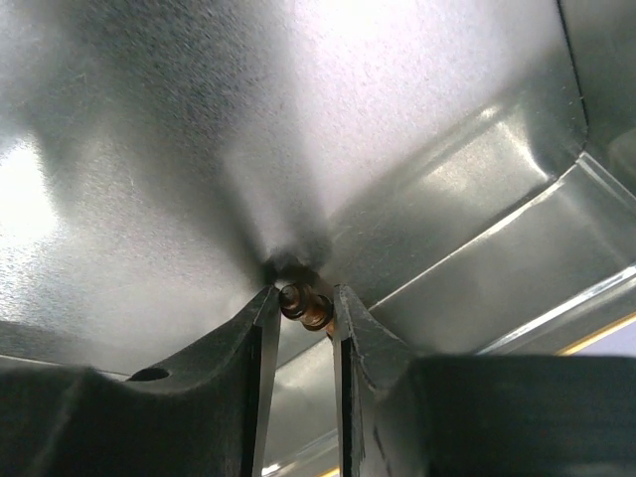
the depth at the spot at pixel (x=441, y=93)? Maybe 4.3 in.
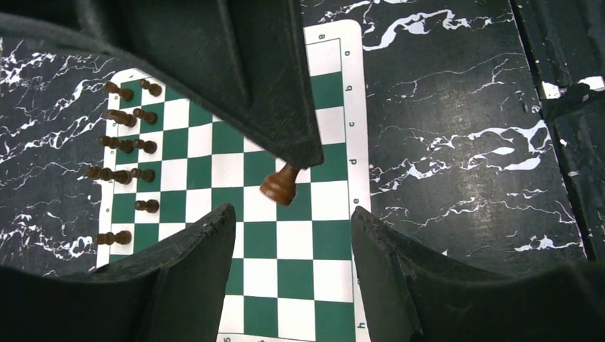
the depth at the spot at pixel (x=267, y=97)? Maybe 4.5 in.
